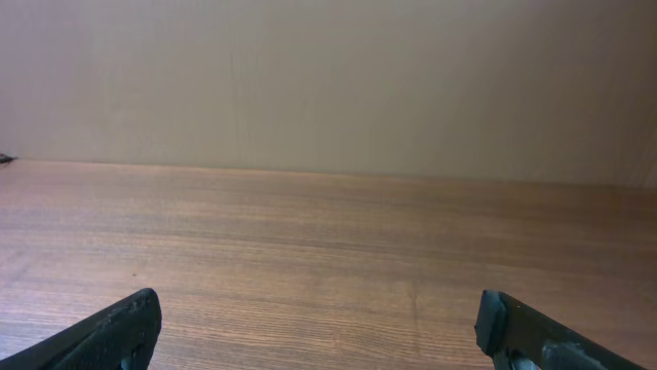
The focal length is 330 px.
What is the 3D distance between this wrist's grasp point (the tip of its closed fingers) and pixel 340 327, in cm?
24.4

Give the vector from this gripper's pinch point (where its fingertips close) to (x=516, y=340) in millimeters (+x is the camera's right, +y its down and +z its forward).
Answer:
(47, 3, -15)

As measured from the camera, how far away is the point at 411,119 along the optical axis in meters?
0.583

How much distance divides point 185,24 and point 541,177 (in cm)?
68.2

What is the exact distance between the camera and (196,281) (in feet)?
1.217

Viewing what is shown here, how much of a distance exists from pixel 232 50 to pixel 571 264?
1.905 ft

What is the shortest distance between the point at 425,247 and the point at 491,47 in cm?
33.6

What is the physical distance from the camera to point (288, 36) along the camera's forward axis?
54.1 centimetres

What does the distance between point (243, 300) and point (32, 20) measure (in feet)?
2.041

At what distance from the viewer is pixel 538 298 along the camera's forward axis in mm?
352

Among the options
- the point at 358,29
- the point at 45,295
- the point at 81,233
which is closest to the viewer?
the point at 45,295

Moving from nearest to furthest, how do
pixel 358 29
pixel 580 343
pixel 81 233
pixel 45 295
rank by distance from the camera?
pixel 580 343 < pixel 45 295 < pixel 81 233 < pixel 358 29

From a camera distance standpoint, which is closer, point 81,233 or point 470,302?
point 470,302

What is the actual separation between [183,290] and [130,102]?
16.83 inches

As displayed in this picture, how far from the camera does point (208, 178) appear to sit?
0.612 metres

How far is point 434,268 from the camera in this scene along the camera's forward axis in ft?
1.289

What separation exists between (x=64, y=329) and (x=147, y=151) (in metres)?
0.417

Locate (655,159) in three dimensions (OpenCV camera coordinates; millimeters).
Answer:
(574, -42, 574)

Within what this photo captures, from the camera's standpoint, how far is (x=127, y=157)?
26.35 inches

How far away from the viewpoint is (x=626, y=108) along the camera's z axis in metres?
0.541

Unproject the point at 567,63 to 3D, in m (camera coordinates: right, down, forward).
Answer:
(0.382, -0.191, 0.519)

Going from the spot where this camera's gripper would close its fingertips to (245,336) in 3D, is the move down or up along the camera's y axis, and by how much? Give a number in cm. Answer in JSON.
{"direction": "down", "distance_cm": 10.5}

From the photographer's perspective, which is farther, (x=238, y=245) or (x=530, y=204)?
(x=530, y=204)

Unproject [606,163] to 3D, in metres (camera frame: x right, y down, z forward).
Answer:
(0.499, -0.036, 0.585)

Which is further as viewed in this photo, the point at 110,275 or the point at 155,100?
the point at 155,100

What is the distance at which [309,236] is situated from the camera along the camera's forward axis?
1.474 feet

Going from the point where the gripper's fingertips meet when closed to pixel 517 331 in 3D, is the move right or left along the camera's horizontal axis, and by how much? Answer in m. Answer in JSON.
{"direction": "right", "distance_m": 0.047}
